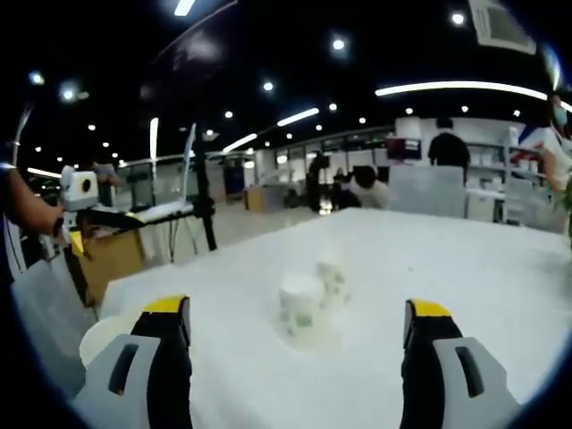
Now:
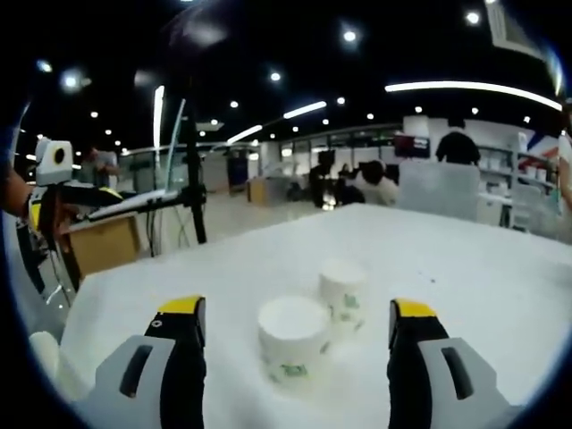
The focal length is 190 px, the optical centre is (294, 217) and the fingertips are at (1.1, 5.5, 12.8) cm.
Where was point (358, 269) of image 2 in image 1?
[353, 267]
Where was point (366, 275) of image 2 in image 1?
[360, 273]
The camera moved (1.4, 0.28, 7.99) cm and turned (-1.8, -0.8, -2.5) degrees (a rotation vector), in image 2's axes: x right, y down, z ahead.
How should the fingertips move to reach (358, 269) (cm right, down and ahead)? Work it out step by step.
Same point in image 1: (353, 267)
Lens distortion: small
Corrected for the turn = (353, 267) rotated by (1.8, 0.8, 2.5) degrees = (353, 263)
Shift in y = 263 - 269 = -6 px, too small to triangulate
Depth ≈ 17.8 cm
Right of the camera ≈ 6.5 cm
Down from the camera ≈ 5.3 cm
From the fingertips = (right, down, depth) - fingertips = (6.5, 5.3, 17.8) - (1.1, 5.5, 12.8) = (5.4, -0.2, 5.0) cm
Is that point where the fingertips would close? no
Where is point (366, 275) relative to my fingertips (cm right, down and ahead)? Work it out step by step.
Same point in image 1: (360, 273)
Lens distortion: small
Corrected for the turn = (360, 273) rotated by (1.8, 0.8, 2.5) degrees = (360, 270)
Shift in x = 360 - 366 = -6 px, too small to triangulate
Depth ≈ 16.6 cm
Right of the camera ≈ 6.9 cm
Down from the camera ≈ 5.6 cm
From the fingertips = (right, down, depth) - fingertips = (6.9, 5.6, 16.6) - (1.1, 5.5, 12.8) = (5.8, 0.1, 3.8) cm
Is that point where the fingertips would close? no
